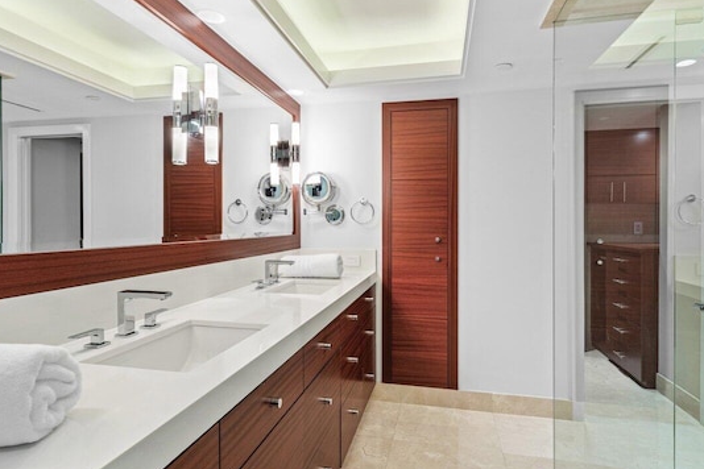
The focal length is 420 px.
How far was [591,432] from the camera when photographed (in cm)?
197

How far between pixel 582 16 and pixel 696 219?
1.00m

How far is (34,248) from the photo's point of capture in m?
1.13

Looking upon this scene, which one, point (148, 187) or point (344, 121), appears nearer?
point (148, 187)

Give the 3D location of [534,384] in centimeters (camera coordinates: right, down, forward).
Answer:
(122, 100, 282)

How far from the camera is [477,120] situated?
290 centimetres

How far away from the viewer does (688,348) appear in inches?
72.7

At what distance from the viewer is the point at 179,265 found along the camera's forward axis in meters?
1.77

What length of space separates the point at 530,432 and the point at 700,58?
209 cm

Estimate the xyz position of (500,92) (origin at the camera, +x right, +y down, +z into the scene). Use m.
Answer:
(1.00, -0.95, 2.86)

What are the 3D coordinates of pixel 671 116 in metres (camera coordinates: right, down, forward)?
(1.37, -0.51, 1.84)

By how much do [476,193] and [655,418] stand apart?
1589 millimetres

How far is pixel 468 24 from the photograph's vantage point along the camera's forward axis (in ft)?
6.26

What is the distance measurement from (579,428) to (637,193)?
3.71ft

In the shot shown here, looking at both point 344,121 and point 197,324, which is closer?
point 197,324

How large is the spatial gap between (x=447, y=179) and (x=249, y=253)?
1432mm

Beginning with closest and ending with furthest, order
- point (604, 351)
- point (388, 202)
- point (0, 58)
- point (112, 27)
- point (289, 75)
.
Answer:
point (0, 58)
point (112, 27)
point (604, 351)
point (289, 75)
point (388, 202)

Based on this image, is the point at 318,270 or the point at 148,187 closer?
the point at 148,187

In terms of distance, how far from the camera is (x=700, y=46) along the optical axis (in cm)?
173

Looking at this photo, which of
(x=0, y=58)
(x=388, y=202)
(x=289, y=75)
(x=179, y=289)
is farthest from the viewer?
(x=388, y=202)

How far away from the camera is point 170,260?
1.71m

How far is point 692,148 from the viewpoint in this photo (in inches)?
71.0

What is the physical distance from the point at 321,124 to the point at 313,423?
7.09 ft
